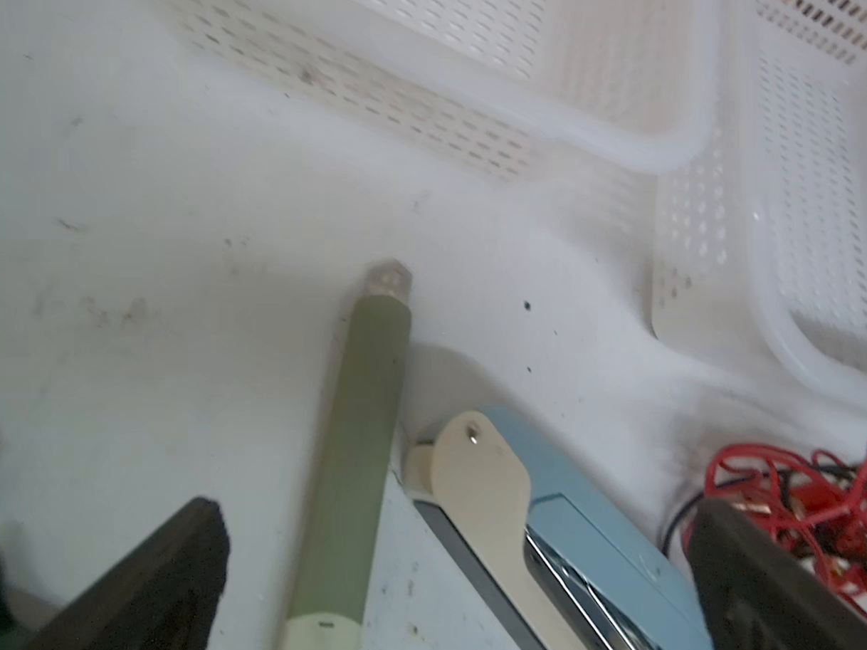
How far should the hand move laterally to line up with the green pen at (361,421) in centimetres? Roughly is fine. Use a full sentence.
The left-right offset of the green pen with respect to the end effector is 4 centimetres to the left.

How far ahead of the fingertips, along the gripper's axis, is the green pen in centimetres? Roughly is fine. Use a full sentence.
In the pointing direction, the distance still to close between the jaws and the green pen is 8 centimetres.

